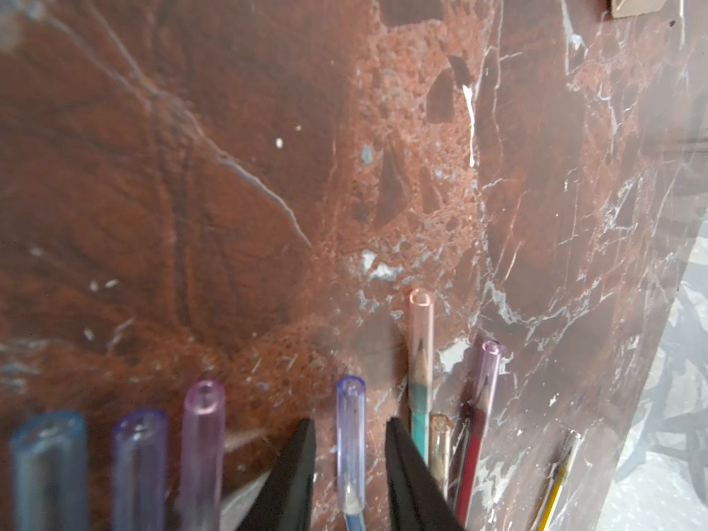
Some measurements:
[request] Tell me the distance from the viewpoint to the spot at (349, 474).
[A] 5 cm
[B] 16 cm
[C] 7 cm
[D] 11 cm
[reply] D
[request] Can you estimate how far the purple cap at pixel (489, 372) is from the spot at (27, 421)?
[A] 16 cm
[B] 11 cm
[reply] A
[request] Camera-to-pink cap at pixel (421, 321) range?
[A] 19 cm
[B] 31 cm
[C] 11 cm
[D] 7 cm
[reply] C
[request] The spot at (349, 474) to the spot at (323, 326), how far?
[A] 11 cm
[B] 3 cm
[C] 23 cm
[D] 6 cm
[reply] D
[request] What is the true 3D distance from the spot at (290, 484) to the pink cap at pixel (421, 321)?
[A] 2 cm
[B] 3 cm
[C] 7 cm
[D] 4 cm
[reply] C
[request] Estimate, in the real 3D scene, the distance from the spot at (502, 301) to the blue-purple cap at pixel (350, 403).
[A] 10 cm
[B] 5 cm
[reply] A
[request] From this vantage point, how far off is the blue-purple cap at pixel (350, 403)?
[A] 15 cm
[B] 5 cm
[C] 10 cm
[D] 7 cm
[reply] C
